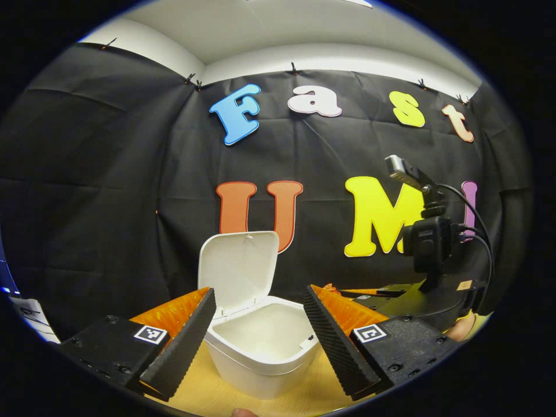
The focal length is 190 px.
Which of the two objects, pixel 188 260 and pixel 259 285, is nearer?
pixel 259 285

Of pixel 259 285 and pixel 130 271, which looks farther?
pixel 130 271

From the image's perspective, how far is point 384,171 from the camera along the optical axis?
22.74 inches

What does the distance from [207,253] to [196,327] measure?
16.1 cm

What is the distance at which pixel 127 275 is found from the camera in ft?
1.549

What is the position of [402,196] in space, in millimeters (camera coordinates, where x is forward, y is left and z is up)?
(552, -444, 50)

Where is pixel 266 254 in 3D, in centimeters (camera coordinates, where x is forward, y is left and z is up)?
(35.7, 2.2, -10.4)

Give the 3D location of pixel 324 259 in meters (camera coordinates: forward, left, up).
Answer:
(0.574, -0.155, -0.190)

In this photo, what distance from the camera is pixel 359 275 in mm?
552

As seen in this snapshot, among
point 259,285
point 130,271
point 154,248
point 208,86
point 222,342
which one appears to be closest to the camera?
point 222,342

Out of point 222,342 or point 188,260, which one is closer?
point 222,342

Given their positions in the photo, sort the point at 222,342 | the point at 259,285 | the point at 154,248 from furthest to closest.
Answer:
the point at 154,248
the point at 259,285
the point at 222,342

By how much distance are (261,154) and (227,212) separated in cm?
27.3

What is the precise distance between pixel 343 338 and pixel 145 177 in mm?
794

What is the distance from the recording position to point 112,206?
1.481 ft

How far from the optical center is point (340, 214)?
1.907 ft

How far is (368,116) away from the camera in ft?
2.036

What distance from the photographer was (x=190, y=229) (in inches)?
25.02

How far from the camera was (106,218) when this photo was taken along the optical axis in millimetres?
429

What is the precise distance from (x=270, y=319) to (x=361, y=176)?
0.563 meters

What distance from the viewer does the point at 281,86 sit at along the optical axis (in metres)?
0.706

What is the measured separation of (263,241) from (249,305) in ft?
0.536

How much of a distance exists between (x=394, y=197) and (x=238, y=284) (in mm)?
582
